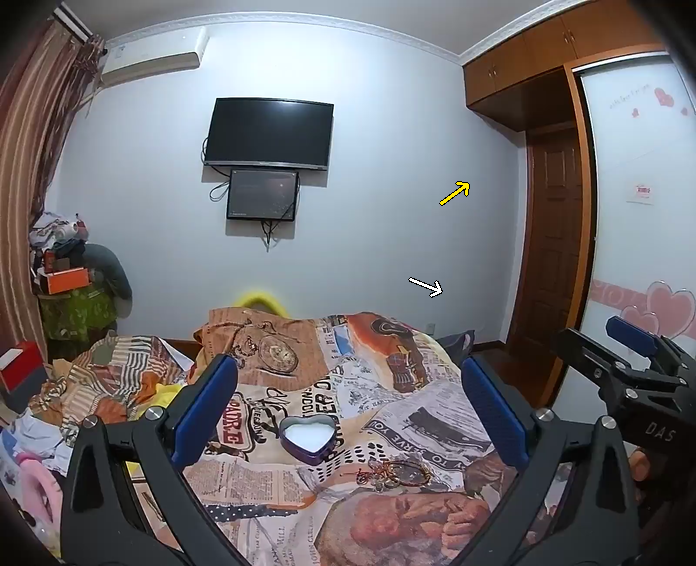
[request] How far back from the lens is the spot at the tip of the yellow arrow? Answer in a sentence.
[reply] The depth of the spot at the tip of the yellow arrow is 1.75 m.
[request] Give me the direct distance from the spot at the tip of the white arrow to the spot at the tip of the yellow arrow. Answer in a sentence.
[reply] The distance of the spot at the tip of the white arrow from the spot at the tip of the yellow arrow is about 0.82 m.
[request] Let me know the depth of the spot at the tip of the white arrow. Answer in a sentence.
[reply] In this image, the depth of the spot at the tip of the white arrow is roughly 1.86 m.
